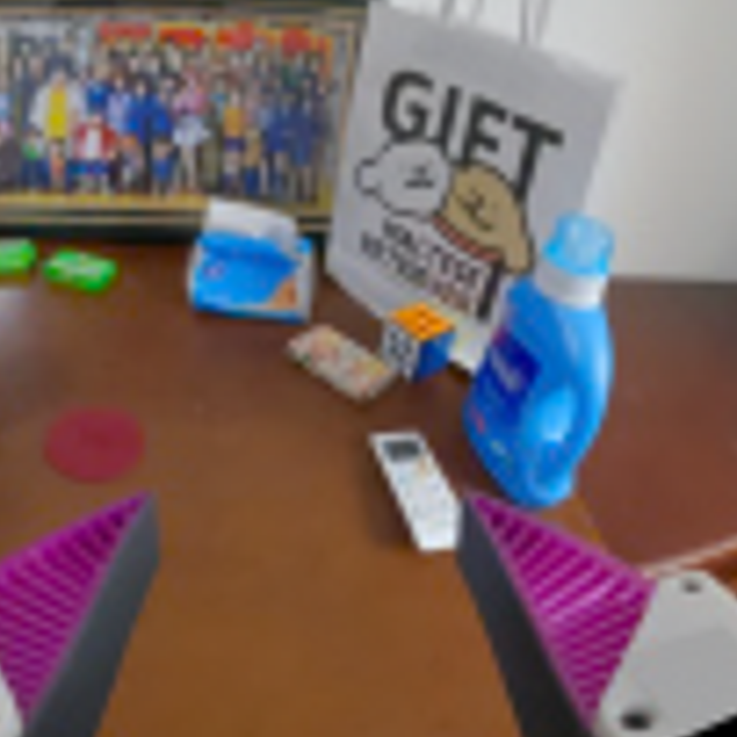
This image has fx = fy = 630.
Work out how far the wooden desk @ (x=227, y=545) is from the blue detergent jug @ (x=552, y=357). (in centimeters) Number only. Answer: 28.9
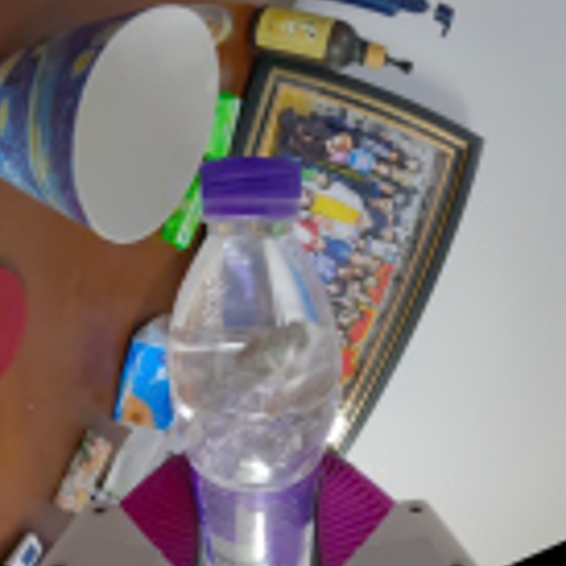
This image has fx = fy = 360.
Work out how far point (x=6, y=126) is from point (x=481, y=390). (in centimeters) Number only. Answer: 74.2
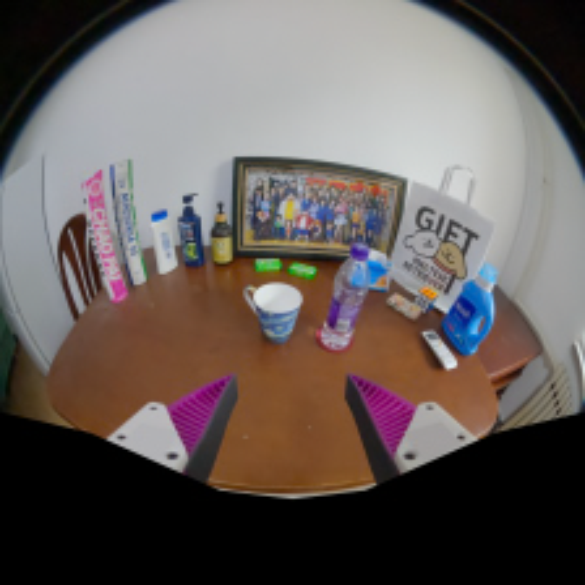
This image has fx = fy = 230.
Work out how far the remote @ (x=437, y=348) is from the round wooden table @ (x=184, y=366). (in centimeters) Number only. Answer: 57.8
